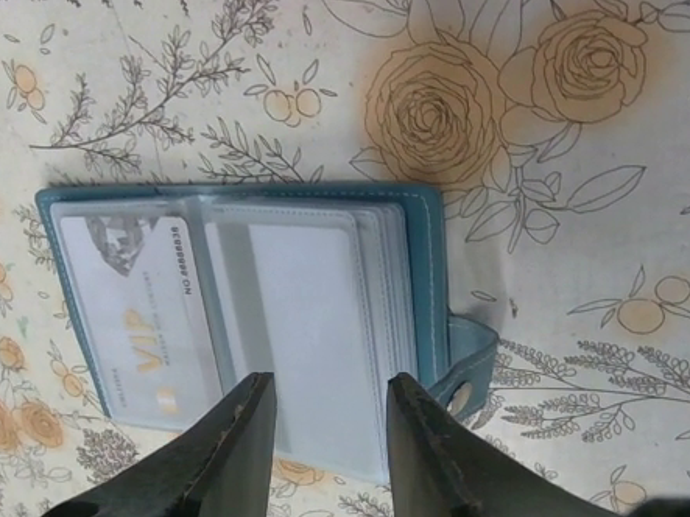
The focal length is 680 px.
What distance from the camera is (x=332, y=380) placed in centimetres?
21.5

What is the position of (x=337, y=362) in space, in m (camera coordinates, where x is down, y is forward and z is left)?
(0.033, 0.211, 0.003)

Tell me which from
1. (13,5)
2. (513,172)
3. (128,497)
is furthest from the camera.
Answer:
(13,5)

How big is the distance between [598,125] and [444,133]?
4.0 cm

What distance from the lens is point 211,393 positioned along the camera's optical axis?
0.25 meters

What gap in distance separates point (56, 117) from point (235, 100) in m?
0.08

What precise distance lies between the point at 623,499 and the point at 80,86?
8.83 inches

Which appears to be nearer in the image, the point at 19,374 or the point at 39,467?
the point at 19,374

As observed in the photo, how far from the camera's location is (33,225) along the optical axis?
10.71 inches

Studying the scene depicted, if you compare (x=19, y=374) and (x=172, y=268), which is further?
(x=19, y=374)

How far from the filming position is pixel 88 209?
236 millimetres

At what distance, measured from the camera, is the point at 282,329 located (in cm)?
21.7

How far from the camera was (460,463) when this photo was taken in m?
0.09

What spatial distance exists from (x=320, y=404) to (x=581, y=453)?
8.3 cm

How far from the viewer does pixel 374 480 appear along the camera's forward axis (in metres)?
0.22

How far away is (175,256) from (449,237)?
94 mm

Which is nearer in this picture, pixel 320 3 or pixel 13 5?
pixel 320 3

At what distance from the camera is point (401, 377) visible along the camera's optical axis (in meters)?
0.14

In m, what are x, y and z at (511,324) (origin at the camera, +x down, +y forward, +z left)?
(0.020, 0.199, -0.049)

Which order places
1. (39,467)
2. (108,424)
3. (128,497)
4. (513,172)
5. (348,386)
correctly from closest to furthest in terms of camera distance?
(128,497)
(513,172)
(348,386)
(108,424)
(39,467)

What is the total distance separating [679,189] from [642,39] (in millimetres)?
37

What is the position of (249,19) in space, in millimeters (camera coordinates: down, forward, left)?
(-69, 199, 28)

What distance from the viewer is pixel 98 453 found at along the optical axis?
313 millimetres
